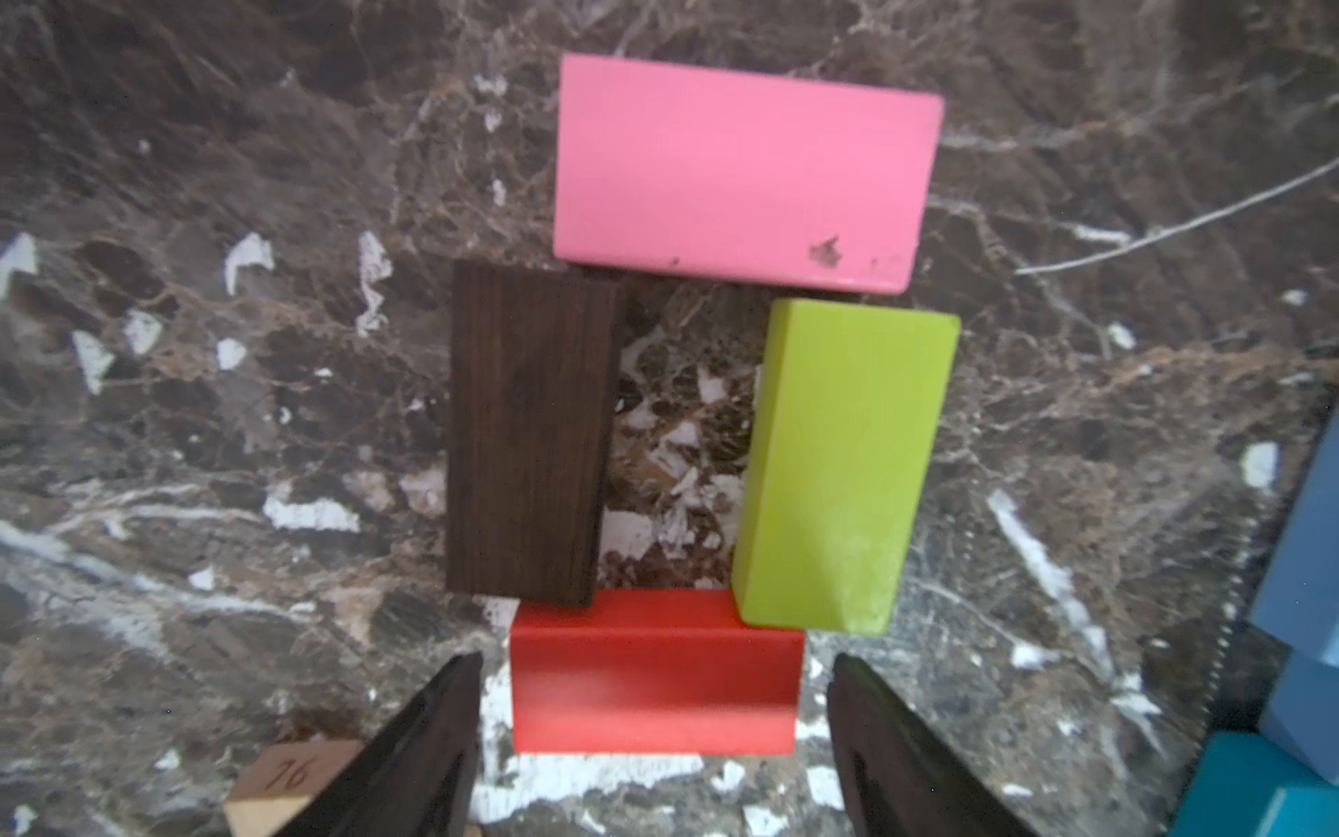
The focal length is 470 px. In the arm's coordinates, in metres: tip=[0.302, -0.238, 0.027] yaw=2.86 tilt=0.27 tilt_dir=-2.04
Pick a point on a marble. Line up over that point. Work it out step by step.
Marble: pixel (225, 605)
Going straight down, the gripper lands at: (655, 677)
Error right in the image ≈ -0.100 m
Error up in the image ≈ 0.005 m
Image right, in the arm's axes = (cos(yaw), sin(yaw)) = (cos(2.86), sin(2.86)) = (-0.961, 0.278)
Image up, in the arm's axes = (-sin(yaw), cos(yaw)) = (-0.278, -0.961)
Move = error right × image right + error up × image up = -0.100 × (-0.961, 0.278) + 0.005 × (-0.278, -0.961) = (0.095, -0.033) m
Goal = tip + move = (0.302, -0.238) + (0.095, -0.033) = (0.397, -0.271) m
Length of the move = √(0.095² + (-0.033)²) = 0.101 m
Lined up to begin with (within 0.02 m)? 0.101 ≥ 0.02, so no
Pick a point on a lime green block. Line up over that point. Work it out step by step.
Lime green block: pixel (858, 364)
Going straight down, the gripper lands at: (655, 677)
Error right in the image ≈ 0.036 m
Error up in the image ≈ 0.060 m
Image right, in the arm's axes = (cos(yaw), sin(yaw)) = (cos(2.86), sin(2.86)) = (-0.961, 0.278)
Image up, in the arm's axes = (-sin(yaw), cos(yaw)) = (-0.278, -0.961)
Move = error right × image right + error up × image up = 0.036 × (-0.961, 0.278) + 0.060 × (-0.278, -0.961) = (-0.051, -0.048) m
Goal = tip + move = (0.302, -0.238) + (-0.051, -0.048) = (0.251, -0.286) m
Length of the move = √((-0.051)² + (-0.048)²) = 0.070 m
Lined up to begin with (within 0.02 m)? 0.070 ≥ 0.02, so no
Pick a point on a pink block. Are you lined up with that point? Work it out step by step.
Pink block: pixel (727, 176)
Going straight down, the gripper lands at: (655, 677)
Error right in the image ≈ 0.012 m
Error up in the image ≈ 0.089 m
Image right, in the arm's axes = (cos(yaw), sin(yaw)) = (cos(2.86), sin(2.86)) = (-0.961, 0.278)
Image up, in the arm's axes = (-sin(yaw), cos(yaw)) = (-0.278, -0.961)
Move = error right × image right + error up × image up = 0.012 × (-0.961, 0.278) + 0.089 × (-0.278, -0.961) = (-0.036, -0.082) m
Goal = tip + move = (0.302, -0.238) + (-0.036, -0.082) = (0.266, -0.320) m
Length of the move = √((-0.036)² + (-0.082)²) = 0.090 m
Lined up (within 0.02 m)? 0.090 ≥ 0.02, so no
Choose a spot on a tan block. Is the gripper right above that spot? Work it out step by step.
Tan block: pixel (290, 774)
Going straight down, the gripper lands at: (655, 677)
Error right in the image ≈ -0.086 m
Error up in the image ≈ -0.031 m
Image right, in the arm's axes = (cos(yaw), sin(yaw)) = (cos(2.86), sin(2.86)) = (-0.961, 0.278)
Image up, in the arm's axes = (-sin(yaw), cos(yaw)) = (-0.278, -0.961)
Move = error right × image right + error up × image up = -0.086 × (-0.961, 0.278) + (-0.031) × (-0.278, -0.961) = (0.091, 0.006) m
Goal = tip + move = (0.302, -0.238) + (0.091, 0.006) = (0.393, -0.232) m
Length of the move = √(0.091² + 0.006²) = 0.091 m
Lined up (within 0.02 m)? 0.091 ≥ 0.02, so no
